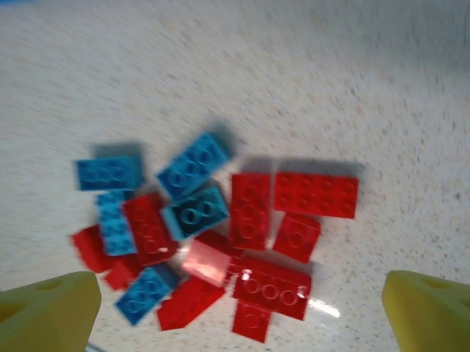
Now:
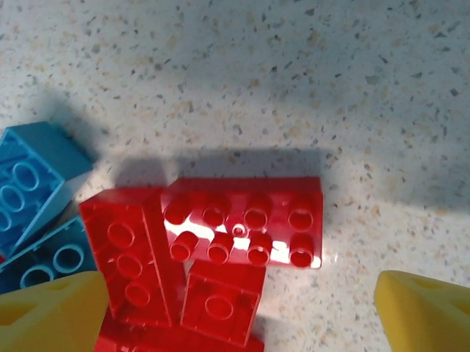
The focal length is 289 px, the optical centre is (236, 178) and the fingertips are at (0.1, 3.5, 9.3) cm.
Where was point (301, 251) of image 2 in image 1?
[347, 206]
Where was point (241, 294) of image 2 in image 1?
[310, 230]
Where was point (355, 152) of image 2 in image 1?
[375, 165]
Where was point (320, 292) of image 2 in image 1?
[349, 245]
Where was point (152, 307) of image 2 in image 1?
[255, 239]
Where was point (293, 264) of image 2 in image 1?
[342, 213]
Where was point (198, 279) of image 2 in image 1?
[286, 221]
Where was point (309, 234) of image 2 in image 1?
[351, 198]
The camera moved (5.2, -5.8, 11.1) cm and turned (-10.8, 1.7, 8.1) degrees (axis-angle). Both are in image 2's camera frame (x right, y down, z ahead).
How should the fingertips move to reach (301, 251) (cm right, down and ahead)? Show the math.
Match in image 1: (347, 206)
Lens distortion: small
Without the rotation = (347, 206) rotated by (10.8, -1.7, -8.1) degrees = (337, 136)
Disparity in y = 136 - 251 = -115 px
Pixels from centre = 136 - 178 = -42 px
Depth = (focal length * move down - pixels from centre * move ahead) / disparity = (289 * (-5.8) - (-42) * 11.1) / (-115) = (-1676.2 - (-466.2)) / (-115) = -1210 / (-115) = 10.5 cm
Right of the camera = (x - centre x) * depth / focal length = (301 - 236) * 10.5 / 289 = 2.4 cm
Down from the camera = (y - centre y) * depth / focal length = (251 - 178) * 10.5 / 289 = 2.7 cm
Offset = (right, down, depth) - fingertips = (2.4, 2.7, 10.5) - (0.1, 3.5, 9.3) = (2.3, -0.8, 1.2) cm
Would the fingertips close on that exact spot? maybe
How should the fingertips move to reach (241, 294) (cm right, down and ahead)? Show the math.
Match in image 1: (310, 230)
Lens distortion: small
Without the rotation = (310, 230) rotated by (10.8, -1.7, -8.1) degrees = (303, 165)
Disparity in y = 165 - 294 = -129 px
Pixels from centre = 165 - 178 = -13 px
Depth = (focal length * move down - pixels from centre * move ahead) / disparity = (289 * (-5.8) - (-13) * 11.1) / (-129) = (-1676.2 - (-144.3)) / (-129) = -1531.9 / (-129) = 11.9 cm
Right of the camera = (x - centre x) * depth / focal length = (241 - 236) * 11.9 / 289 = 0.2 cm
Down from the camera = (y - centre y) * depth / focal length = (294 - 178) * 11.9 / 289 = 4.8 cm
Offset = (right, down, depth) - fingertips = (0.2, 4.8, 11.9) - (0.1, 3.5, 9.3) = (0.1, 1.3, 2.6) cm
Would the fingertips close on that exact spot? no
